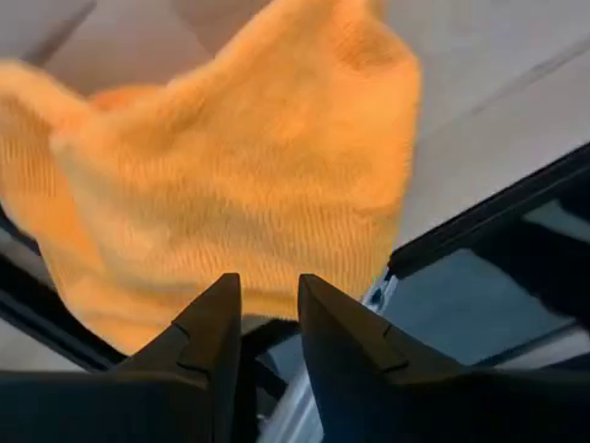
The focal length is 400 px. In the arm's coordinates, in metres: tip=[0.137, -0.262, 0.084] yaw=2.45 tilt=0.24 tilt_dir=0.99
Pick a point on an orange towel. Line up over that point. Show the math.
Orange towel: pixel (230, 170)
Where the gripper would land: (265, 235)
Gap right in the picture ≈ -0.011 m
Gap up in the picture ≈ 0.023 m
Picture right, in the arm's axes = (cos(yaw), sin(yaw)) = (cos(2.45), sin(2.45)) = (-0.770, 0.638)
Picture up, in the arm's axes = (-sin(yaw), cos(yaw)) = (-0.638, -0.770)
Move = gap right · picture right + gap up · picture up = -0.011 · (-0.770, 0.638) + 0.023 · (-0.638, -0.770) = (-0.006, -0.025) m
Goal = tip + move = (0.137, -0.262) + (-0.006, -0.025) = (0.131, -0.287) m
Distance to move = √((-0.006)² + (-0.025)²) = 0.026 m
Already lined up (within 0.02 m)? 0.026 ≥ 0.02, so no
